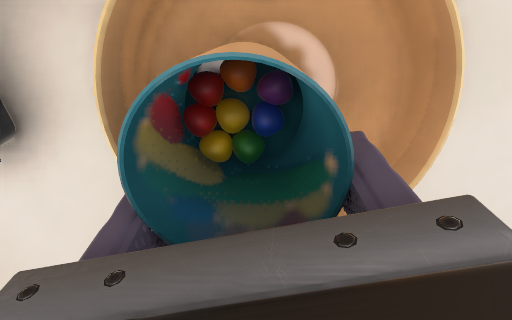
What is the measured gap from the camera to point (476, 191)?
24.2cm

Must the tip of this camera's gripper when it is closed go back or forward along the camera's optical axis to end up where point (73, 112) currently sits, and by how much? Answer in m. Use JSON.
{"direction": "forward", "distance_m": 0.030}

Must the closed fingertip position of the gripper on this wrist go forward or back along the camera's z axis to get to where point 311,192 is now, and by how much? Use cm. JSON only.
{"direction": "back", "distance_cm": 5.3}

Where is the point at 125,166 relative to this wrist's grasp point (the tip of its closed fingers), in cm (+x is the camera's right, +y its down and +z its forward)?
(-4.1, 1.0, -7.9)

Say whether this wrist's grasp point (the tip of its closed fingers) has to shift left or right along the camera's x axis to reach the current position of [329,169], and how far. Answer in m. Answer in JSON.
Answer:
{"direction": "right", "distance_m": 0.029}

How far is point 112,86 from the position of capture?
165 mm

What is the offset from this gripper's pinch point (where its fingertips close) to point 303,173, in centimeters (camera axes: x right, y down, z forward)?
(2.3, 1.4, -3.8)

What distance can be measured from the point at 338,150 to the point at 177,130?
8.1 cm

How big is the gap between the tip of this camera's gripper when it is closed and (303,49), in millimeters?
64

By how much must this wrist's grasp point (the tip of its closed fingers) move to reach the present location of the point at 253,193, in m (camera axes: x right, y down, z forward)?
(0.000, 0.025, -0.027)

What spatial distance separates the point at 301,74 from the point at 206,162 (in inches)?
3.64

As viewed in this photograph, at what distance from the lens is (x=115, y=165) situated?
0.760ft

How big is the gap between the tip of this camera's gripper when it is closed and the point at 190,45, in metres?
0.067

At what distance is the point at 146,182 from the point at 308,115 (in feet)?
0.270

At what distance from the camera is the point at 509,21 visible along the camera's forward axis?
7.59 inches

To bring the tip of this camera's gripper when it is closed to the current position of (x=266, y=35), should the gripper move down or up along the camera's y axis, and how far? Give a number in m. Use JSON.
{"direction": "up", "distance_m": 0.063}

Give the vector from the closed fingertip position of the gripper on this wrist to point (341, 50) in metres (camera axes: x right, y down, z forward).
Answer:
(0.051, -0.055, 0.004)

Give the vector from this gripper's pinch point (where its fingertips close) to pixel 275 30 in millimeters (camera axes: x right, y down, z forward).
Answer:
(13, -66, 2)

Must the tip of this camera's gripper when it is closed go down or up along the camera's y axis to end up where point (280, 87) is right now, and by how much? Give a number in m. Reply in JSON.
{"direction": "up", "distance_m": 0.025}

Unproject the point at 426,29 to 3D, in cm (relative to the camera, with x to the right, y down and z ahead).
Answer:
(8.3, -6.4, 16.0)
